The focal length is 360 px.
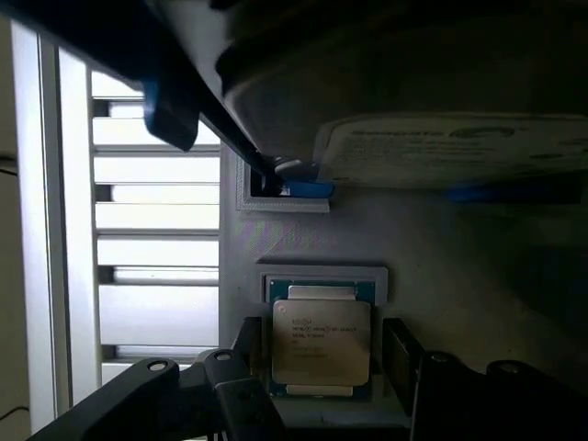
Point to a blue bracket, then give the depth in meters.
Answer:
(309,190), 0.147 meters

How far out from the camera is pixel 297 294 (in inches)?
6.03

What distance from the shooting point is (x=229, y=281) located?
0.166 meters

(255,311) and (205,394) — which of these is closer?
(205,394)

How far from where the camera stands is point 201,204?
0.171m

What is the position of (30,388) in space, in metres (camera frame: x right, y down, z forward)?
(-0.128, 0.080, 0.174)

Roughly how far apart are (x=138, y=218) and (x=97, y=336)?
0.206 feet

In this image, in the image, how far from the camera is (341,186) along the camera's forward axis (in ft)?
0.511

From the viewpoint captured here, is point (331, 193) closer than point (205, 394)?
No

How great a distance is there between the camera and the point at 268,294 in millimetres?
156

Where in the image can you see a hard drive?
[450, 146]

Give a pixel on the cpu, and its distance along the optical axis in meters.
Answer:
(322, 342), 0.152 meters

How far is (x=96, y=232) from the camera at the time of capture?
17.4 centimetres

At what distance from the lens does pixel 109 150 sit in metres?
0.171

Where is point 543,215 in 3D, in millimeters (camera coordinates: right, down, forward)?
(112, -4, 160)

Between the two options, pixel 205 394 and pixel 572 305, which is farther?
pixel 572 305

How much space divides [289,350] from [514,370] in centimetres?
8.4

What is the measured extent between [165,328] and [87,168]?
0.280 feet

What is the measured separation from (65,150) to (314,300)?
0.138 m

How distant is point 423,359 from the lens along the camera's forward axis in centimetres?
10.5
